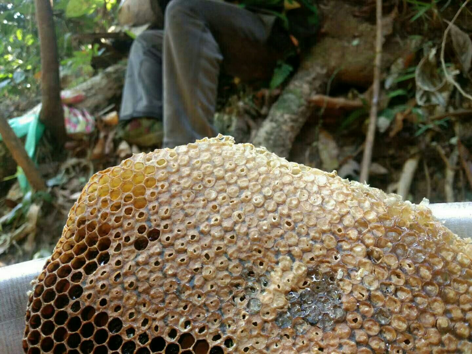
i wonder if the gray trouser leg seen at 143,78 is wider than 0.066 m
yep
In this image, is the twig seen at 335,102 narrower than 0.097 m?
yep
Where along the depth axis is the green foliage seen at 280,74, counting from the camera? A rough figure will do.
3.0 m
